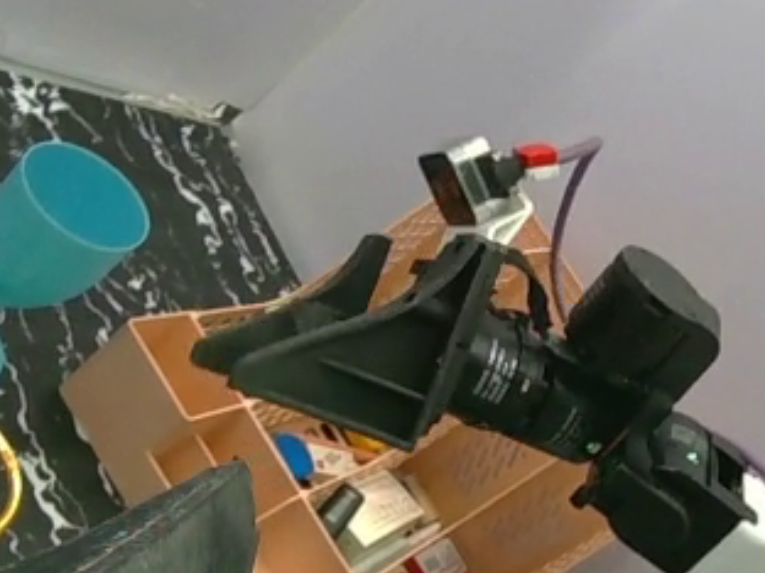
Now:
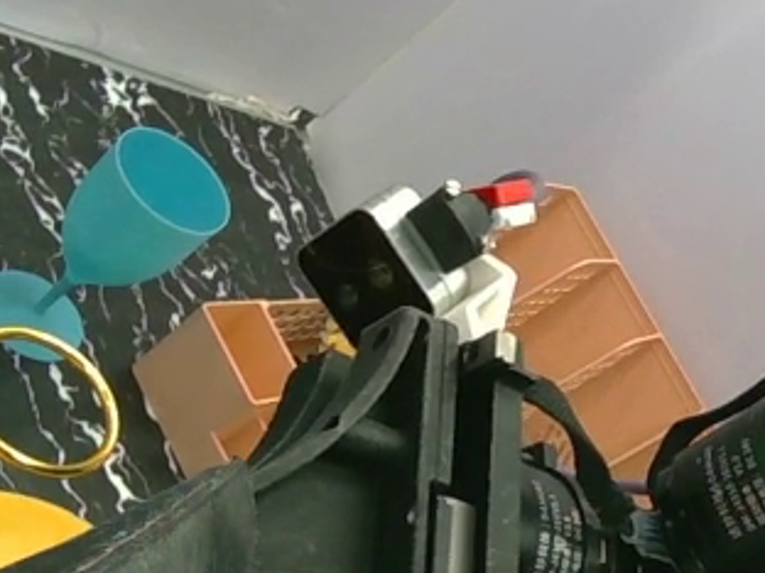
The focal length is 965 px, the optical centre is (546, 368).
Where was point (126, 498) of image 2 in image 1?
[60, 526]
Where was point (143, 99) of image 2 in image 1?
[55, 104]
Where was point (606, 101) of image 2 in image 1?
[537, 85]
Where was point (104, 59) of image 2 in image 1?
[10, 65]
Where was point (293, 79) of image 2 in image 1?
[215, 74]
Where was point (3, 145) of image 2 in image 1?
out of view
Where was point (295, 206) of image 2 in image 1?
[224, 207]
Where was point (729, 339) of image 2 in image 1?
hidden
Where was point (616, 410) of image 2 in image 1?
hidden
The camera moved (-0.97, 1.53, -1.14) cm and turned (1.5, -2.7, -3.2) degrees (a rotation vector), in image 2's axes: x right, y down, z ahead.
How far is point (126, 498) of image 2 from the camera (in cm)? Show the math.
Same point in image 1: (60, 526)
Lens distortion: small
Corrected for the turn = (60, 526) rotated by (-1.5, 2.7, 3.2) degrees = (105, 523)
Parallax in y = 523 - 498 = 25 px
Pixels from centre = 523 - 368 = 155 px
Depth = (focal length * move down - pixels from centre * move ahead) / parallax = (965 * 1.53 - 155 * (-1.14)) / 25 = (1476.45 - (-176.7)) / 25 = 1653.15 / 25 = 66.1 cm
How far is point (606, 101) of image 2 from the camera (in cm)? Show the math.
Same point in image 1: (537, 85)
Lens distortion: small
Corrected for the turn = (537, 85) rotated by (-1.5, 2.7, 3.2) degrees = (597, 113)
Parallax in y = 113 - 101 = 12 px
Pixels from centre = 113 - 368 = -255 px
Depth = (focal length * move down - pixels from centre * move ahead) / parallax = (965 * 1.53 - (-255) * (-1.14)) / 12 = (1476.45 - 290.7) / 12 = 1185.75 / 12 = 98.8 cm
